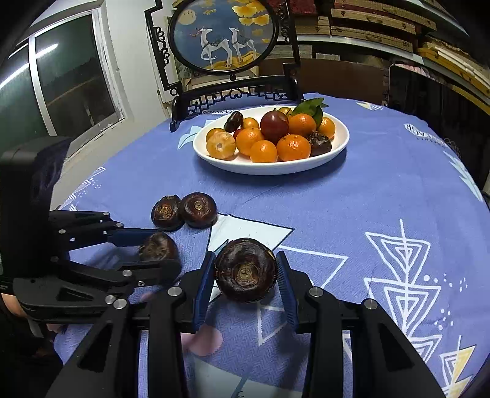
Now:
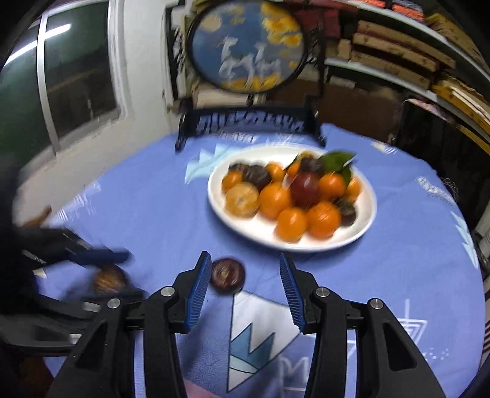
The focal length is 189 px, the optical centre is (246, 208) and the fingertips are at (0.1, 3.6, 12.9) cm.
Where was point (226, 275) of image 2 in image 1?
[200, 206]
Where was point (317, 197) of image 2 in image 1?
[285, 130]
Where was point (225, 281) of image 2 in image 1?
[201, 212]
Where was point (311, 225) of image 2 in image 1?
[283, 153]
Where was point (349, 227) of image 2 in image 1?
[322, 154]
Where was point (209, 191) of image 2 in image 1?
[194, 146]
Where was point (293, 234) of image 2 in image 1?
[265, 159]
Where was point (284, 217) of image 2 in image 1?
[256, 148]
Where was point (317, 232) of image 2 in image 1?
[289, 158]
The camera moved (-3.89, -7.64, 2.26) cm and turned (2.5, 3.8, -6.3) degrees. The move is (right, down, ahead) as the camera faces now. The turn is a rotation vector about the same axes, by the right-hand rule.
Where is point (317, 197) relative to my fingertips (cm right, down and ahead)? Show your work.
Match in image 1: (285, 130)
Lens distortion: too large to triangulate
Depth ≈ 21.3 cm
Right of the camera ≈ 8.4 cm
Down from the camera ≈ -1.3 cm
From the fingertips = (right, down, depth) − fingertips = (8.4, -1.3, 21.3) − (0.1, 3.6, 12.9) = (8.3, -4.9, 8.4) cm
Between the fingers? no
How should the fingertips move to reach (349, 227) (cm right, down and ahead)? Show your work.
Match in image 1: (322, 154)
Lens distortion: too large to triangulate
Depth ≈ 23.0 cm
Right of the camera ≈ 14.1 cm
Down from the camera ≈ 2.5 cm
From the fingertips = (right, down, depth) − fingertips = (14.1, 2.5, 23.0) − (0.1, 3.6, 12.9) = (14.0, -1.1, 10.1) cm
Between the fingers? no
